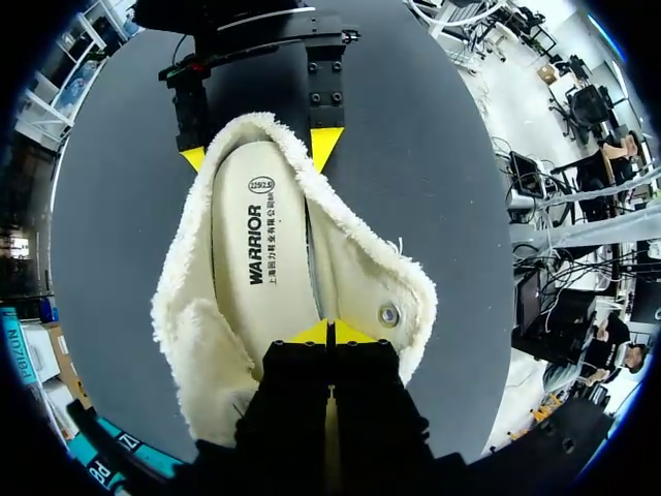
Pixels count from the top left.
Is it pixel (286, 240) or pixel (263, 100) that's farther from the camera?
pixel (263, 100)
Is it pixel (448, 278) or pixel (488, 124) that's farther from the camera?
pixel (488, 124)
What's the camera depth reading for pixel (387, 78)?
around 6.8 inches
What's the distance from my viewpoint to pixel (474, 226)?
around 6.7 inches
